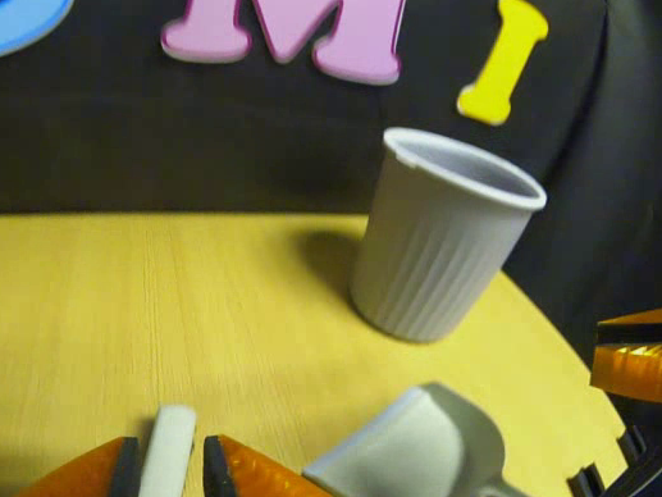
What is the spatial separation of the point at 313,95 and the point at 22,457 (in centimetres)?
56.6

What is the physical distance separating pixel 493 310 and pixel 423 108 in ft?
1.223

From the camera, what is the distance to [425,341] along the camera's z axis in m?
0.506

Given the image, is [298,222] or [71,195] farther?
[298,222]

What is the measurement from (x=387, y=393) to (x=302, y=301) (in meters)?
0.176

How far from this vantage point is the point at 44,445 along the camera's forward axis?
9.98 inches

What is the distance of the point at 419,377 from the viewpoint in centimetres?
47.9

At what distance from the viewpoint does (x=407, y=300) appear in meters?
0.455

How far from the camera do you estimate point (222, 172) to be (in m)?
0.552

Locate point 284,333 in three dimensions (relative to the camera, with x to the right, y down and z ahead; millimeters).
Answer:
(-51, 113, 475)

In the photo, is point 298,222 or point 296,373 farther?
point 298,222

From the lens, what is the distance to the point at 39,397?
11.37 inches

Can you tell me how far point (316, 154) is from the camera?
0.586 metres

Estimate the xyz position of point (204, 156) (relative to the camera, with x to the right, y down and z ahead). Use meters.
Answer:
(-0.165, -0.142, 0.521)

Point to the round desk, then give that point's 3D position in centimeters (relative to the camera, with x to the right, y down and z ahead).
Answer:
(10, 354), at (-31.8, 13.0, 31.2)

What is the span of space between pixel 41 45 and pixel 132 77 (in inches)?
4.54

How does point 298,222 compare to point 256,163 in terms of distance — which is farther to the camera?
point 298,222

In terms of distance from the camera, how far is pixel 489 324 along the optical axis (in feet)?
2.042

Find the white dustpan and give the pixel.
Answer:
[418, 457]
